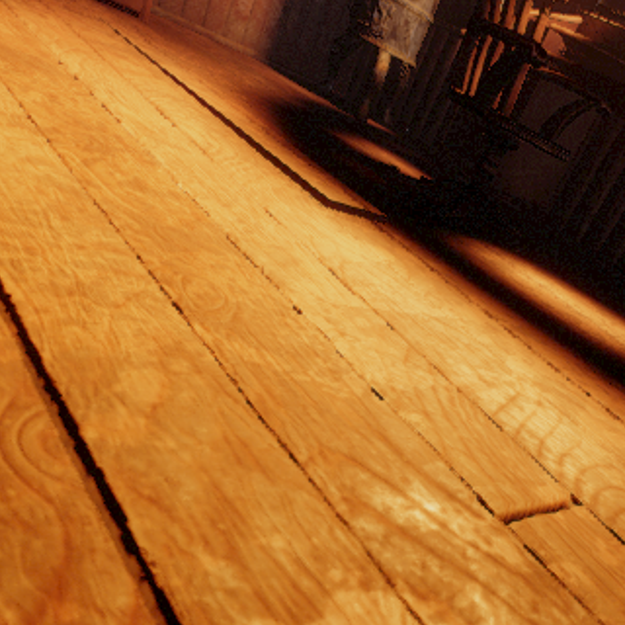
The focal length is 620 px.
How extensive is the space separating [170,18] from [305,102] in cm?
124

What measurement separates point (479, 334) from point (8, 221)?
98 cm

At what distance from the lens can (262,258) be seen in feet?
4.56

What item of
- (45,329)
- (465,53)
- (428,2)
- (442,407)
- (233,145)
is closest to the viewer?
(45,329)

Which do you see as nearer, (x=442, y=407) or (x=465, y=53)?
(x=442, y=407)

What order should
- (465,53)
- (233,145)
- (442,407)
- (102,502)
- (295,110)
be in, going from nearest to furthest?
(102,502)
(442,407)
(233,145)
(465,53)
(295,110)

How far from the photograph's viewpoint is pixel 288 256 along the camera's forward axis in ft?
4.81

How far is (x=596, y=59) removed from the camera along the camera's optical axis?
3.73 metres

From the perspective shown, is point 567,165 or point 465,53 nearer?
point 465,53

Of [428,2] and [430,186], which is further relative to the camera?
[428,2]

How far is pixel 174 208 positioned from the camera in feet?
4.76

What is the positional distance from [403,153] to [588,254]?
4.47 feet

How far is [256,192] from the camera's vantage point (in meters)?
1.84

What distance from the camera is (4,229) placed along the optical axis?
1.06 m

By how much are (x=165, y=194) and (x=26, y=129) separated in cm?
29

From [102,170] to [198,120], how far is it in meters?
0.94

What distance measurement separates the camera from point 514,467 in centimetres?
97

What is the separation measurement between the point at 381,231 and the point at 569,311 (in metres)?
0.76

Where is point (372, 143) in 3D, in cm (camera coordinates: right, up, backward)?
(39, 99, -390)

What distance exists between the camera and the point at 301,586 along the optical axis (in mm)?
601

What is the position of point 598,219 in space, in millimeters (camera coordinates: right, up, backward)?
(1782, 578, -3718)

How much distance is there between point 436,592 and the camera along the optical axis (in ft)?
2.13

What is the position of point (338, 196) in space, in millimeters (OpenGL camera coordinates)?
(104, 361, -2096)
